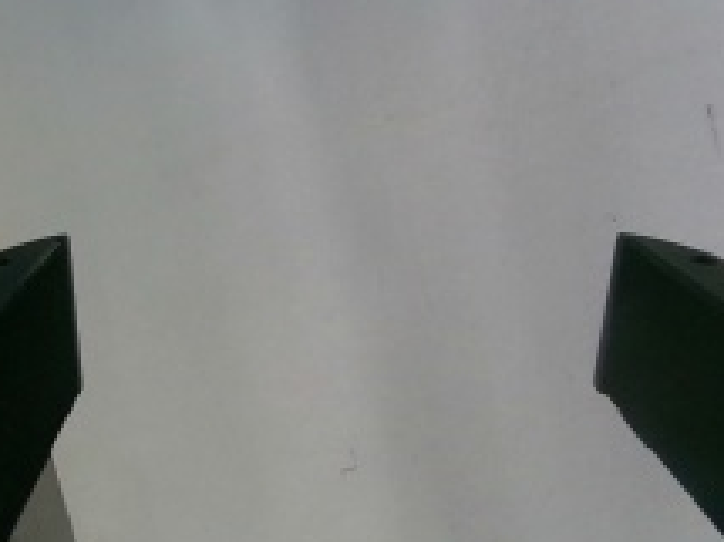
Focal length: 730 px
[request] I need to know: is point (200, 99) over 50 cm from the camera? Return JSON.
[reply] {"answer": false}
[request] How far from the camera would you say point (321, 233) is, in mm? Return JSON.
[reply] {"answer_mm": 233}
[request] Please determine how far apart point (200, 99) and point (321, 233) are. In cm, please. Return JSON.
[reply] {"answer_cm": 5.8}
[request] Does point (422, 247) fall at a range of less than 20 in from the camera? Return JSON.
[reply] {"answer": true}
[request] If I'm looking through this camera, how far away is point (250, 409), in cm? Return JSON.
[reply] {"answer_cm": 23.7}
